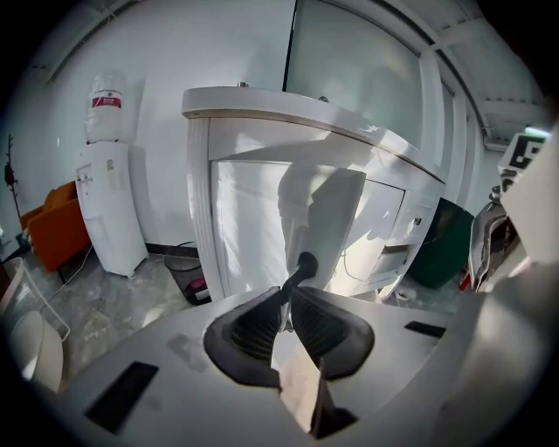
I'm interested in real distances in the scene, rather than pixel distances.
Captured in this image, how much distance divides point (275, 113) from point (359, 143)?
20.9 cm

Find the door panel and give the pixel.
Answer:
(323, 213)

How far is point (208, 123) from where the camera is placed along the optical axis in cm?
21.0

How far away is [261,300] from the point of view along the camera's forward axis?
81 mm

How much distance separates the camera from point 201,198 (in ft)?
0.89

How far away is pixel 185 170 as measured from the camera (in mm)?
635

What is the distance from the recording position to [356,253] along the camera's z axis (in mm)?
427

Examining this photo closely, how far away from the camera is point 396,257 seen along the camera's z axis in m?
0.50

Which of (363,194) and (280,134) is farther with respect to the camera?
(363,194)

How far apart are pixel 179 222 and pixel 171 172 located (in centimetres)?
32.3

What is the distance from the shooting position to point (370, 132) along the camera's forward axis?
24.0cm

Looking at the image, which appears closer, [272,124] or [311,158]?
[272,124]

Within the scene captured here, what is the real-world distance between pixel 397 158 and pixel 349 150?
0.575 feet

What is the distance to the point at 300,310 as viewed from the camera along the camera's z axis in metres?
0.09

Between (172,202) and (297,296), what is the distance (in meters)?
0.94

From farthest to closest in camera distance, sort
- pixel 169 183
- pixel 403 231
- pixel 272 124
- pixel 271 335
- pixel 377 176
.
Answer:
pixel 169 183 → pixel 403 231 → pixel 377 176 → pixel 272 124 → pixel 271 335

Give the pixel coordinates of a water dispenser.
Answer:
[109, 201]

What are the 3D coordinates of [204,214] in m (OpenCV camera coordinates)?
(-0.183, -0.020, 0.287)

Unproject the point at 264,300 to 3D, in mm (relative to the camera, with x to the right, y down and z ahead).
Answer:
(-12, 54, 82)
